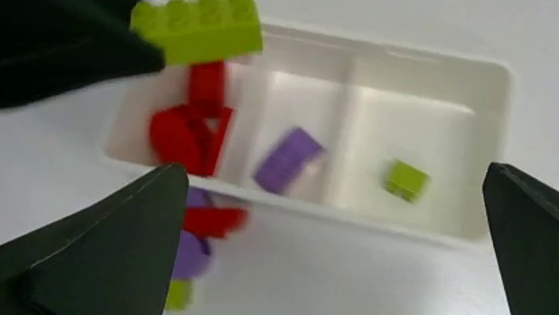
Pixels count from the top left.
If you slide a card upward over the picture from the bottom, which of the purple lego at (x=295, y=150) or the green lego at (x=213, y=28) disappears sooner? The purple lego.
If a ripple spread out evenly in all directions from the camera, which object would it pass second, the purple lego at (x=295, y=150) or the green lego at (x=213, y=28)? The purple lego.
